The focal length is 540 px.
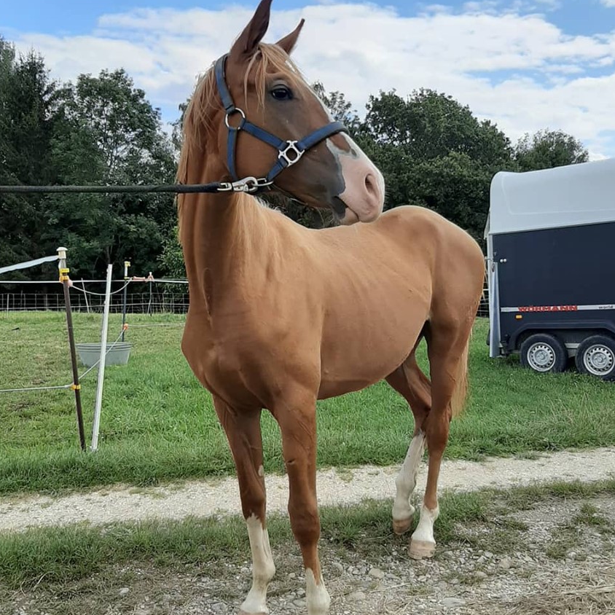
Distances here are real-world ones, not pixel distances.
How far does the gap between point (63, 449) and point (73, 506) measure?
1.29 m

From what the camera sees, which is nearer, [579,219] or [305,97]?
[305,97]

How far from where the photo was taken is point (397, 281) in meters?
3.03

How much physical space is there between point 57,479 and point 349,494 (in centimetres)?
239

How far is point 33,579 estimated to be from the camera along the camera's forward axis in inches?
109

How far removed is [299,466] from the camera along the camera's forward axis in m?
2.20

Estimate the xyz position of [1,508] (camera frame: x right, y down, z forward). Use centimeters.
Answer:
(-228, 150, 393)

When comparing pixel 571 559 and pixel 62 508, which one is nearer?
pixel 571 559

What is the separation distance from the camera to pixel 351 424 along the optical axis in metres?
6.00

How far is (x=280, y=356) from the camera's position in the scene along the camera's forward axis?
215 cm

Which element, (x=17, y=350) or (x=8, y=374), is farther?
(x=17, y=350)

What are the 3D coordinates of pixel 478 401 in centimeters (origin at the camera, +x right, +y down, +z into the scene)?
(229, 126, 725)

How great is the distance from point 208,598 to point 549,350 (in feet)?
27.7

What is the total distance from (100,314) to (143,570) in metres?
15.7

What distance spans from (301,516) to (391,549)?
1210 millimetres

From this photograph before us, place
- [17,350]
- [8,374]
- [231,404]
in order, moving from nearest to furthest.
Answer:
1. [231,404]
2. [8,374]
3. [17,350]

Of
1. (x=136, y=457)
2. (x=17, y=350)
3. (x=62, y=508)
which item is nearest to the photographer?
(x=62, y=508)

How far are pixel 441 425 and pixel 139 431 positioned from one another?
3.71 metres

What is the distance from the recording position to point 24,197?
1250 inches

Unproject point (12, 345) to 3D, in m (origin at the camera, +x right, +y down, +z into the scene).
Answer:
(-6.33, 0.80, 11.38)

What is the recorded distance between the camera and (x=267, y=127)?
1.89 m

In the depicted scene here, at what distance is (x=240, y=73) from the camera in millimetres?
1913

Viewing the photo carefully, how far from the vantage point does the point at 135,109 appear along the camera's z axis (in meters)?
34.7
